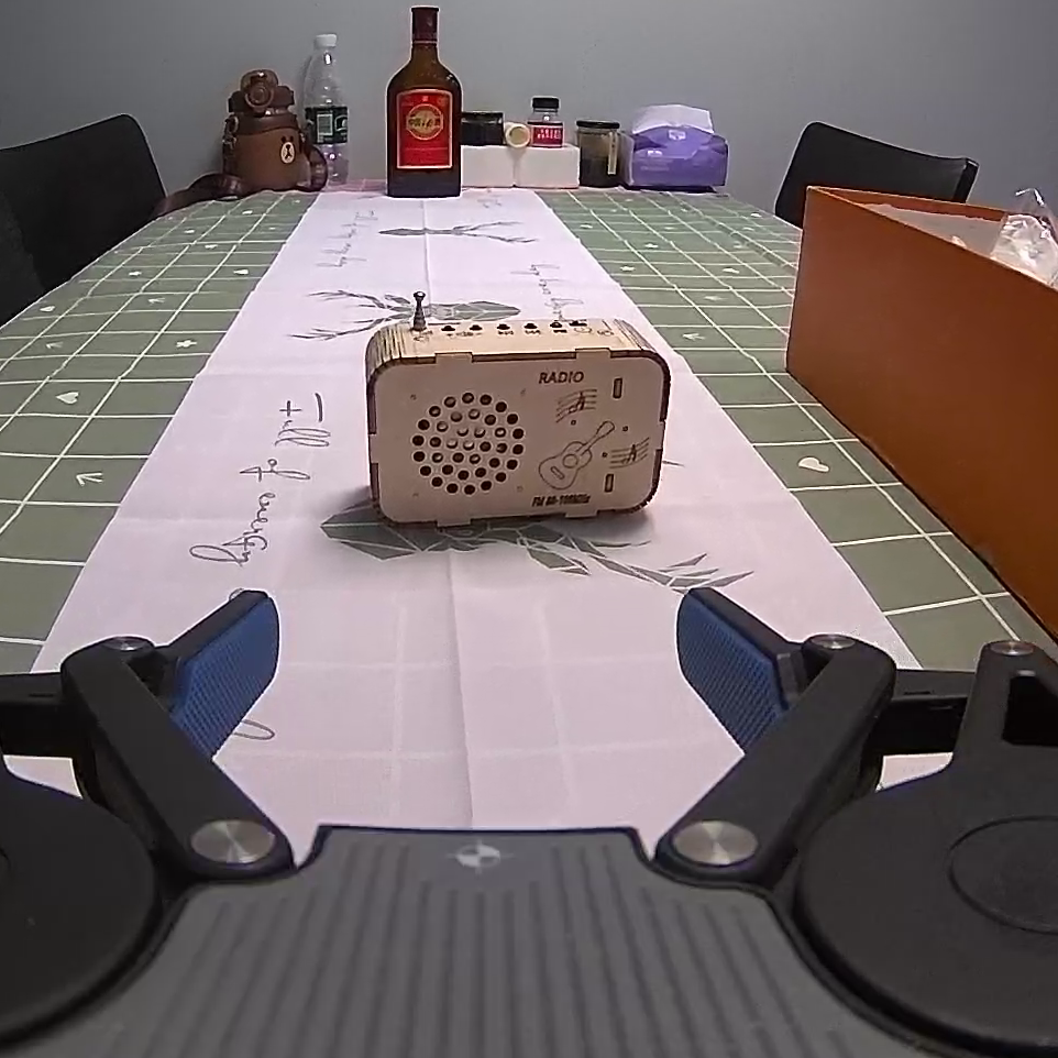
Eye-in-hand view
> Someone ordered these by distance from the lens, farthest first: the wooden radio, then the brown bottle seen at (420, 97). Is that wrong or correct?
Wrong.
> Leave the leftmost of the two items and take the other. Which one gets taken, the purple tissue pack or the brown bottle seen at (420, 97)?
The purple tissue pack.
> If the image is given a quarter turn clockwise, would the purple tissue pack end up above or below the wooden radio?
Below.
